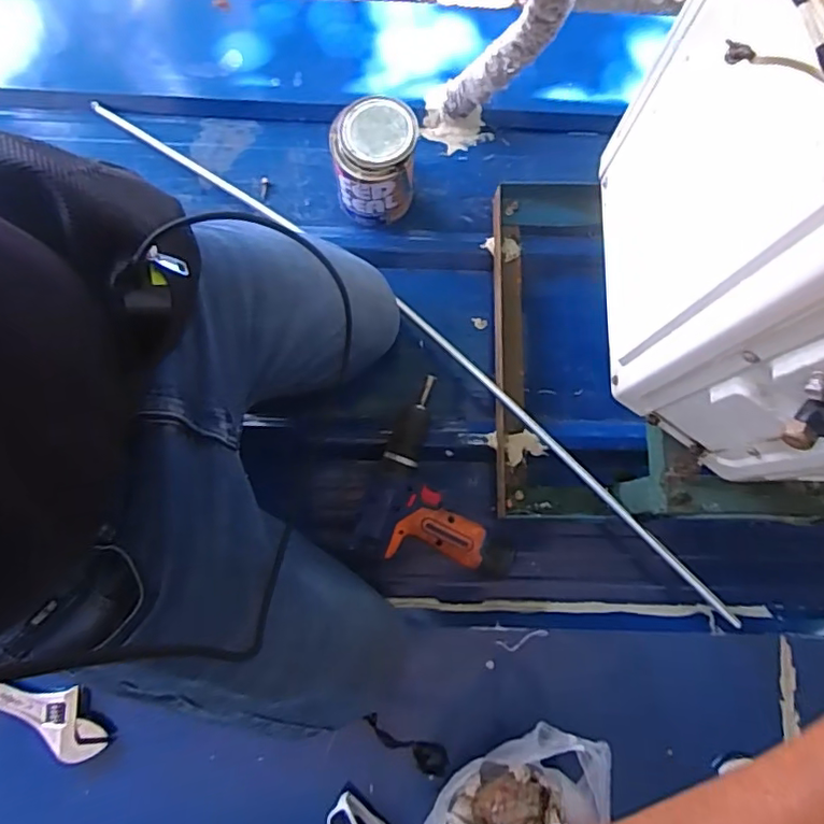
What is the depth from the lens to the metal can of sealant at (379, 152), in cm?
80.1
